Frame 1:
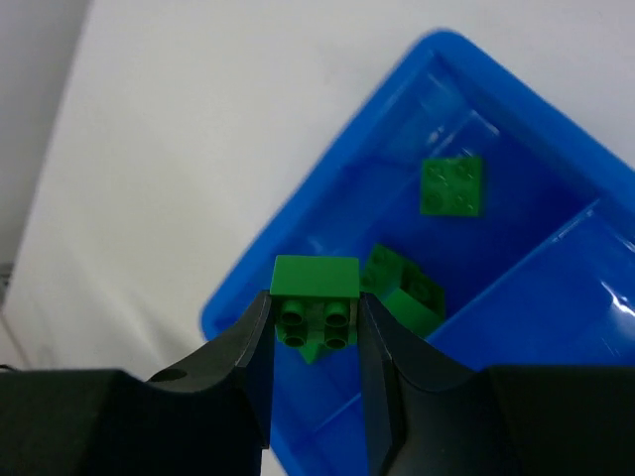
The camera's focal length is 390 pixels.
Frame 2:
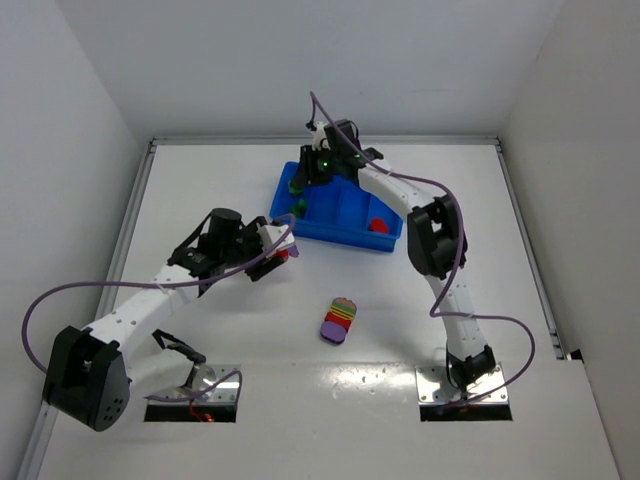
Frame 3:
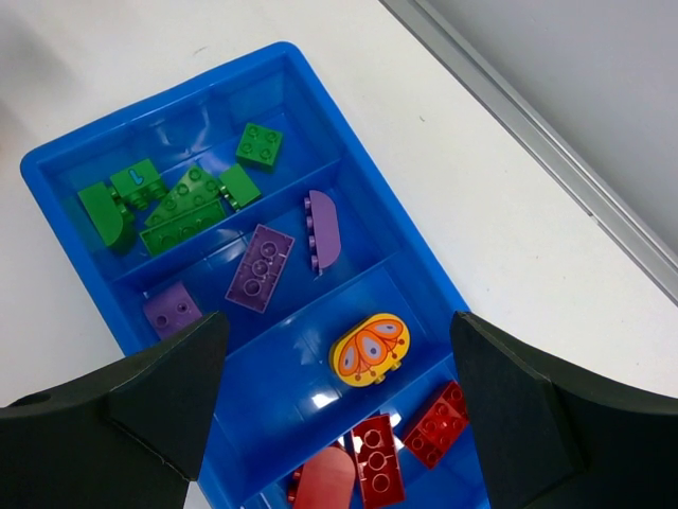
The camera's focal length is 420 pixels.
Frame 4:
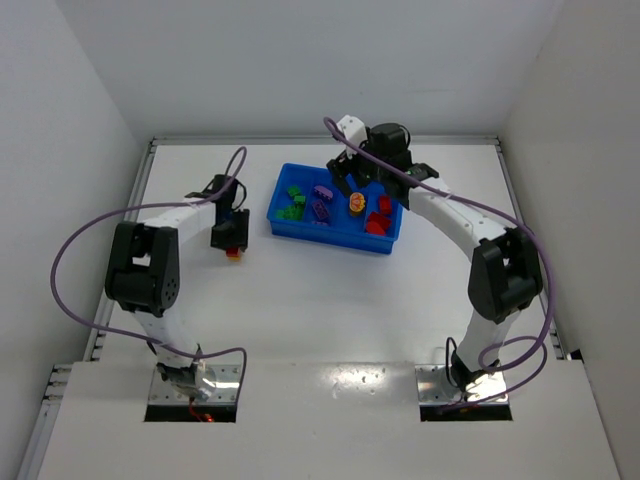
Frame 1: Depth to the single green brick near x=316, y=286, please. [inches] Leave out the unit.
5.1
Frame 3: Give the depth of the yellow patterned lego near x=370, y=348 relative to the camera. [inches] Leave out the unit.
12.3
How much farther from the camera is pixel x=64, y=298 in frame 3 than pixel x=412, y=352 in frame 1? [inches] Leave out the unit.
9.0
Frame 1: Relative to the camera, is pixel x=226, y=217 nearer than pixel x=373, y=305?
No
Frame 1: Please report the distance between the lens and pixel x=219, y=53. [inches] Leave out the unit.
13.1
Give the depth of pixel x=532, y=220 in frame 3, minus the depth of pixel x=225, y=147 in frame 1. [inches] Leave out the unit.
2.6
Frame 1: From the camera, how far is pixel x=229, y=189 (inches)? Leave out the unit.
13.0
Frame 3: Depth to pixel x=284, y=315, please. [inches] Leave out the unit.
13.3
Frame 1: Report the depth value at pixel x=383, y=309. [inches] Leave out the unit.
4.6
